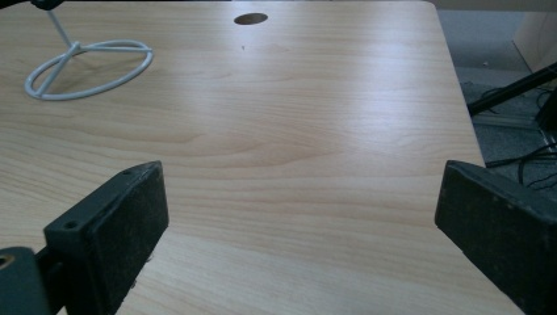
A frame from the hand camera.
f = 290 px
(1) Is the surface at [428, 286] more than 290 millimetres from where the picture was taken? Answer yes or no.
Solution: No.
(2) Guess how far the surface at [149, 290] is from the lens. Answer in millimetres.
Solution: 143 millimetres.
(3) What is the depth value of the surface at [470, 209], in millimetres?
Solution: 79 millimetres.
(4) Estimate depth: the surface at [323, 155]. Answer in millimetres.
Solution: 201 millimetres.
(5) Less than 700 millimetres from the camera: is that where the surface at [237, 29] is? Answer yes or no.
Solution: Yes.
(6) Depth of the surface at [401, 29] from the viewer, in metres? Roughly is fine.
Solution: 0.34 metres.
